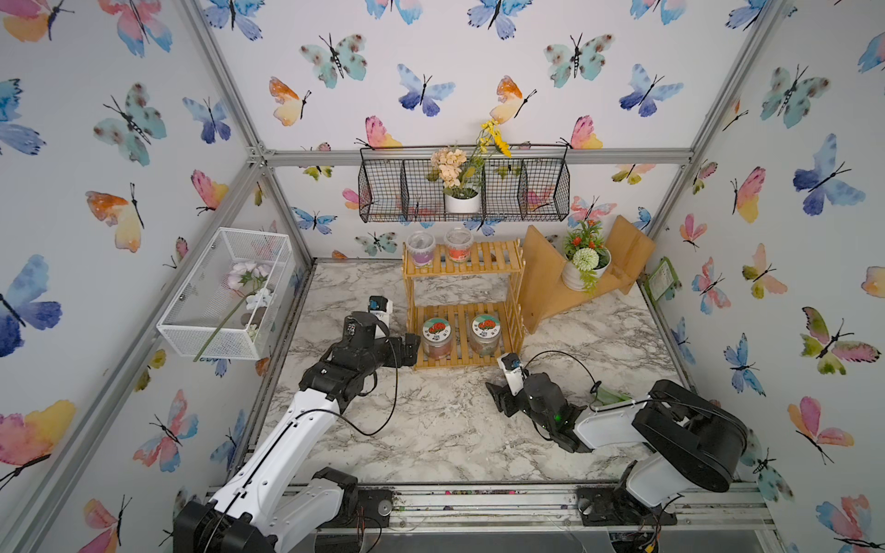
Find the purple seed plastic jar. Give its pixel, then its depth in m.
(421, 243), 0.801 m
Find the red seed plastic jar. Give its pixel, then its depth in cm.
(459, 240), 80.5 cm
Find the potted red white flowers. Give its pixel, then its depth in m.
(587, 260), 0.921 m
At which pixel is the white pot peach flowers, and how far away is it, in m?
(461, 197), 0.945 m
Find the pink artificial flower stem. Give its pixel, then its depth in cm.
(246, 278), 76.2 cm
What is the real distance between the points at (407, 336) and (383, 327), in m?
0.10
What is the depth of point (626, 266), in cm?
108.3
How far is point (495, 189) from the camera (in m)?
1.01
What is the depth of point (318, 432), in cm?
50.3
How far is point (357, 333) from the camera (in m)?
0.58
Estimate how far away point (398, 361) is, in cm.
71.2
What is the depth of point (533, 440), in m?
0.85
